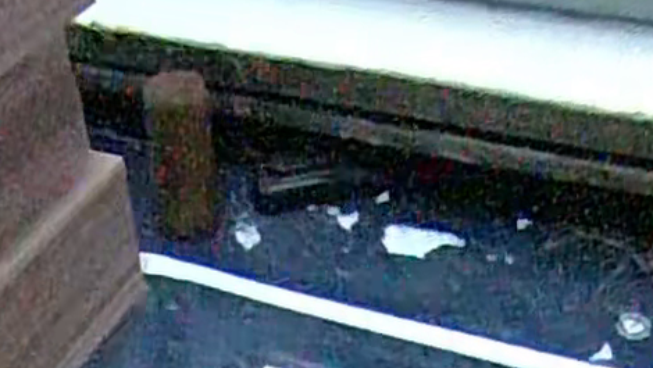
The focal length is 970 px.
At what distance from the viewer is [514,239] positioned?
2.048 feet

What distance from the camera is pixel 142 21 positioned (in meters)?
0.83

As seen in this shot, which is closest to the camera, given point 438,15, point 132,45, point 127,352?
point 127,352

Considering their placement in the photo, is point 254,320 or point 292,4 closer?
point 254,320

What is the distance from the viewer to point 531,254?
0.62 metres

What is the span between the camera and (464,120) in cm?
60.7

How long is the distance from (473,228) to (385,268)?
0.210 feet

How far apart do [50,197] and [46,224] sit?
0.065 ft

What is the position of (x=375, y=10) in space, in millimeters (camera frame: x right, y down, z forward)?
(38, -134, 743)

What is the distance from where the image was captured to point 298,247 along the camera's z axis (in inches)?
25.97

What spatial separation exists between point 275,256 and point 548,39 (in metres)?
0.26

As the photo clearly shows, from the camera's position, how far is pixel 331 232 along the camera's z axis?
2.173 ft

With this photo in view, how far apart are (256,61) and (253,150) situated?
0.203 ft

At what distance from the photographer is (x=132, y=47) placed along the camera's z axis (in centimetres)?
63.1

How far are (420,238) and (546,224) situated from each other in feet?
0.28

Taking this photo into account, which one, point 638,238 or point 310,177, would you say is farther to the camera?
point 310,177

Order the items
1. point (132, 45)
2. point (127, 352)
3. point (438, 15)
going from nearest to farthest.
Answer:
point (127, 352) < point (132, 45) < point (438, 15)

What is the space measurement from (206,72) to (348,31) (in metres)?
0.17

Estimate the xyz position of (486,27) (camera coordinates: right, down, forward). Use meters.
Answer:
(0.122, -0.119, 0.730)

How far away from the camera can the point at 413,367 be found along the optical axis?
1.841ft

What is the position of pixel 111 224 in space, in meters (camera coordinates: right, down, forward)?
(-0.134, 0.025, 0.620)

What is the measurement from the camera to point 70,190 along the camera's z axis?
59.3cm

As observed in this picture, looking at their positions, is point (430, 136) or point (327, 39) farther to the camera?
point (327, 39)
